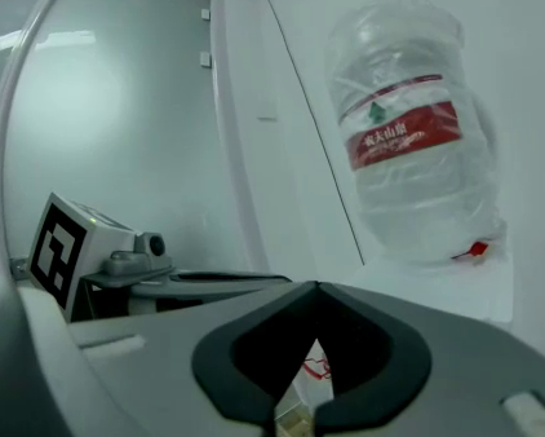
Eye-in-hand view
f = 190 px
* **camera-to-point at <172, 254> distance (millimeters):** 714
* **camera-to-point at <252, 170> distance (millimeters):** 787
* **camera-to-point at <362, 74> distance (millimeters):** 207
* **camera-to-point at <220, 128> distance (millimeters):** 755
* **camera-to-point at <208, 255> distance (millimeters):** 759
